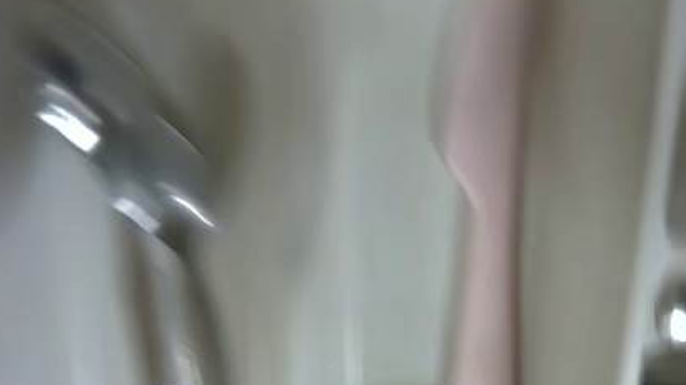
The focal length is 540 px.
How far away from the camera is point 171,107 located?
0.525 ft

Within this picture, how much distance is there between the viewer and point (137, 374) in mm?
173

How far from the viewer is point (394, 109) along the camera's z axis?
0.521 feet

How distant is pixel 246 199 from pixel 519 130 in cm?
8.3

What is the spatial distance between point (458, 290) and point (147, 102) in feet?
0.35

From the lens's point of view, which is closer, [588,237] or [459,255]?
[588,237]

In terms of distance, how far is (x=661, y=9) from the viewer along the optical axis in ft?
0.36

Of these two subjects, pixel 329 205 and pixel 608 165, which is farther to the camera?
pixel 329 205

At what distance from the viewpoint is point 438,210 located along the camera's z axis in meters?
0.16

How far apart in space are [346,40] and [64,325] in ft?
0.39

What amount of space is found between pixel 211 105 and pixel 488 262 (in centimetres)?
9.4

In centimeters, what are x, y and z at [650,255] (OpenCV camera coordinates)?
(7.2, 1.5, 11.8)

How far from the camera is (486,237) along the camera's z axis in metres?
0.16

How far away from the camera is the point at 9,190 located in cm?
16.4

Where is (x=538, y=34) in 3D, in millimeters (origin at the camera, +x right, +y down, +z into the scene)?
(56, -46, 153)

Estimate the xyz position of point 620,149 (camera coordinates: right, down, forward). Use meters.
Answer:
(0.066, -0.011, 0.122)

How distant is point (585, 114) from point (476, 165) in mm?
36

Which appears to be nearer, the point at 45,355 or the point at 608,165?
the point at 608,165

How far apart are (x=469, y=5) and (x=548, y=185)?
5.6 cm

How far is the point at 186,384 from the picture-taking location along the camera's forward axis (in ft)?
0.57

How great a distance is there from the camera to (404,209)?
163 mm
